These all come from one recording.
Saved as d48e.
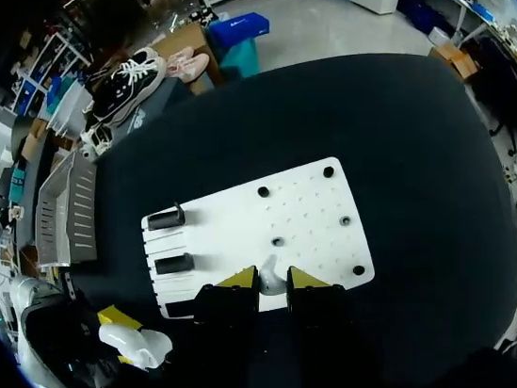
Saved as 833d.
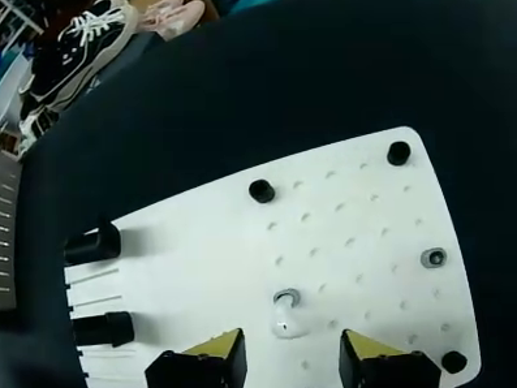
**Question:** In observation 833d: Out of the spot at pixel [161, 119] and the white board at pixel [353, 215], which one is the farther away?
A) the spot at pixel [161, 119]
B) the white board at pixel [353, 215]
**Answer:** A) the spot at pixel [161, 119]

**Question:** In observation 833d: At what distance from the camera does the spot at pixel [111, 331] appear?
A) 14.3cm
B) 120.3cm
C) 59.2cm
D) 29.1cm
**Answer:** A) 14.3cm

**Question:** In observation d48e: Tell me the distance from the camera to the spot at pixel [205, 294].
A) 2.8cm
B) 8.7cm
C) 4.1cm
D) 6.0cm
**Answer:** B) 8.7cm

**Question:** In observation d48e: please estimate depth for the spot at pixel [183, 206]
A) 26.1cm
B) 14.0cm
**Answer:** A) 26.1cm

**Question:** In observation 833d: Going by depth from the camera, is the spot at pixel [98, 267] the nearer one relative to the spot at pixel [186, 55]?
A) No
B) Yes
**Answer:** B) Yes

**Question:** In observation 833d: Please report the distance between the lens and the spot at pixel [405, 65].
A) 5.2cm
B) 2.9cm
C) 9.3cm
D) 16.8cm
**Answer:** D) 16.8cm

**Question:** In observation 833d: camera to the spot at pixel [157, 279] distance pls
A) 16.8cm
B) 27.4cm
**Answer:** A) 16.8cm

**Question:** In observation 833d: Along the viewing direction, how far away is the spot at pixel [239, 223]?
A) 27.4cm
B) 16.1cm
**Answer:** B) 16.1cm

